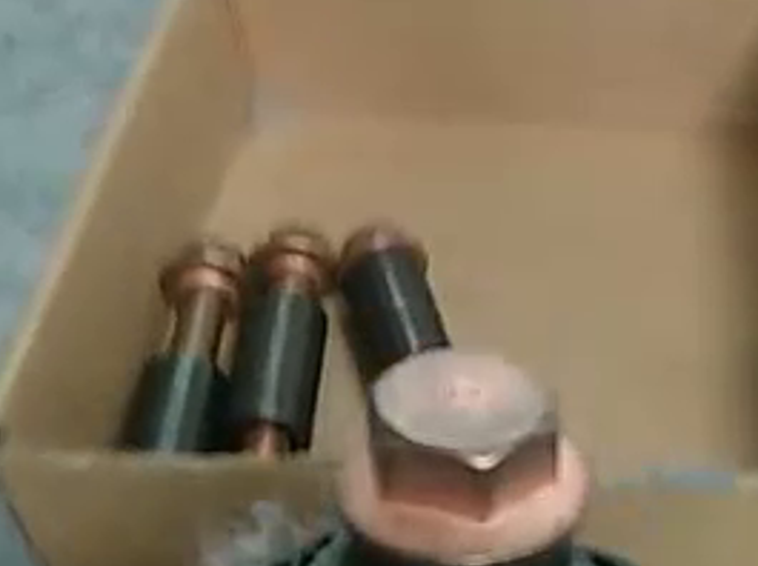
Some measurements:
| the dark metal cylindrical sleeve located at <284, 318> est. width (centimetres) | 2 |
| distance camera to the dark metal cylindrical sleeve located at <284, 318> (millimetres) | 268 |
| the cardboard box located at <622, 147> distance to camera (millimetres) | 336 |
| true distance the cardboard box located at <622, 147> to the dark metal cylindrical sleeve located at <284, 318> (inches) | 4 |
